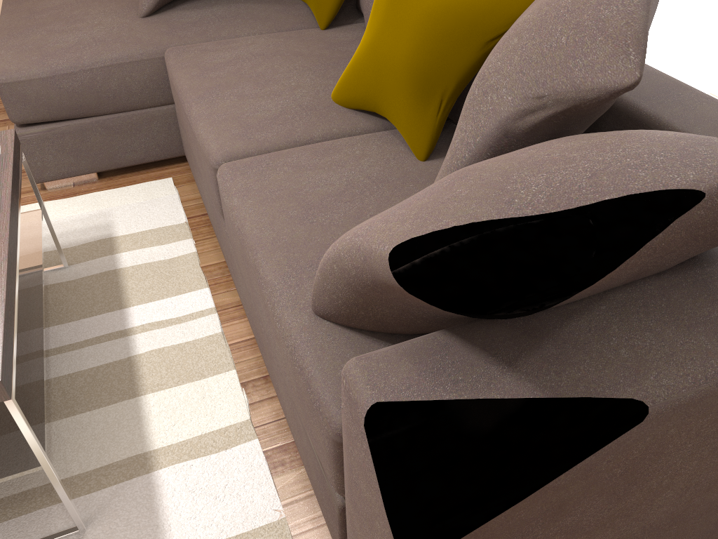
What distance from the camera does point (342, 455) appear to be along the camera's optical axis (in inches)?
44.6

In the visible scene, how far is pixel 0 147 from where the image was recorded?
1863 mm

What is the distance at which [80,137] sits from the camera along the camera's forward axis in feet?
8.58

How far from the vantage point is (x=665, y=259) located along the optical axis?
0.98 meters

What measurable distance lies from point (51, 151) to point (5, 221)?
1.18 meters

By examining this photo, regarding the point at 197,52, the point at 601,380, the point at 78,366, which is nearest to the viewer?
the point at 601,380

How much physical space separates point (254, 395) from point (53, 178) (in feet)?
4.97

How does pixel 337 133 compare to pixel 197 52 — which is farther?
pixel 197 52

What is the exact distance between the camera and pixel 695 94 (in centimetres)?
163

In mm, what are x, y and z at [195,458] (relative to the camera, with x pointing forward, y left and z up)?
(1666, 439, -506)

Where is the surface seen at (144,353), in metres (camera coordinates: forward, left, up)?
(1.96, 0.67, -0.26)

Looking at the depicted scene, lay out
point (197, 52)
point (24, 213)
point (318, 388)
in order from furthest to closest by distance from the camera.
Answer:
1. point (197, 52)
2. point (24, 213)
3. point (318, 388)

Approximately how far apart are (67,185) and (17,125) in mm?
319

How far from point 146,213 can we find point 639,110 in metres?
1.88

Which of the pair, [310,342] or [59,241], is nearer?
[310,342]

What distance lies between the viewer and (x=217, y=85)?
2177 mm

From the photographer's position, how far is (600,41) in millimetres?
1112

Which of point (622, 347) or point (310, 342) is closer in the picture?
point (622, 347)

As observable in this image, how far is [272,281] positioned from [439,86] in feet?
2.41

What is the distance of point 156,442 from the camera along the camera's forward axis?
171 centimetres

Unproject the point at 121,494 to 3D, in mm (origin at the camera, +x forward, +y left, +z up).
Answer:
(1586, 605, -573)

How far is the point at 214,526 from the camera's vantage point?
1.52 m

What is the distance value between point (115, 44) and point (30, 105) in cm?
41
